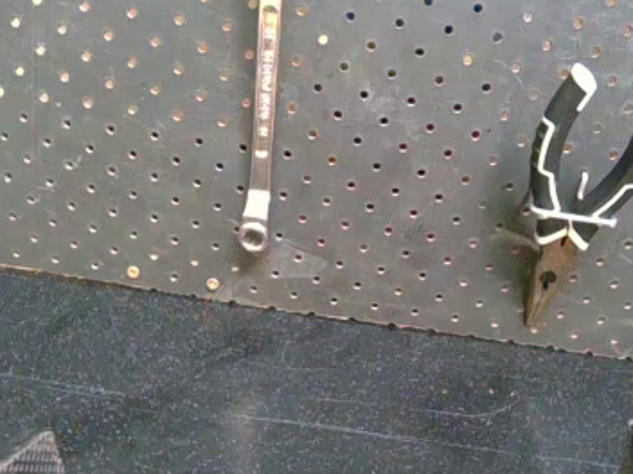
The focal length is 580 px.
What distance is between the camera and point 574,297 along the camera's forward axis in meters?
0.36

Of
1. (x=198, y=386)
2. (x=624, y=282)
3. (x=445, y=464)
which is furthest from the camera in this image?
(x=624, y=282)

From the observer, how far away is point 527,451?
296 mm

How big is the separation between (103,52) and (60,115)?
0.154 ft

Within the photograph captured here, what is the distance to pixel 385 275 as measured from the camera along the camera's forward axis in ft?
1.19

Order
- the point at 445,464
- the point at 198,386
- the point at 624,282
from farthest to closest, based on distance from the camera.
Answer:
the point at 624,282
the point at 198,386
the point at 445,464

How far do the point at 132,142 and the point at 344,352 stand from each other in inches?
6.93

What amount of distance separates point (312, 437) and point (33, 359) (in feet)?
0.51

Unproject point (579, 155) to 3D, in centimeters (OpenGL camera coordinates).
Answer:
(14.7, 4.6, -32.2)

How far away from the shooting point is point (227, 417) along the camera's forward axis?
0.969 feet

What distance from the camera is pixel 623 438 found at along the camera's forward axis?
0.31 m

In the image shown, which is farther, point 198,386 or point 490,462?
point 198,386

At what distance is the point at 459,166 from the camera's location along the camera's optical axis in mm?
331

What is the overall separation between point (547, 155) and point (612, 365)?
0.523 ft

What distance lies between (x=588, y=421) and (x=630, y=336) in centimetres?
7.7

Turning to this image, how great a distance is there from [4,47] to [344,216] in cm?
21.3

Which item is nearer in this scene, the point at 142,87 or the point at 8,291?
the point at 142,87

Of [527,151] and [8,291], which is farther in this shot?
[8,291]

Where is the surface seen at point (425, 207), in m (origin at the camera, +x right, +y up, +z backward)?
(0.064, 0.017, -0.342)

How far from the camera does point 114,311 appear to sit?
359 millimetres

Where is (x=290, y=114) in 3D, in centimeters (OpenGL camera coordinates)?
(-1.4, 6.9, -32.8)

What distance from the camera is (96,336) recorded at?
33.7 centimetres

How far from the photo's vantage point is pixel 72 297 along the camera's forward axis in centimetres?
36.7
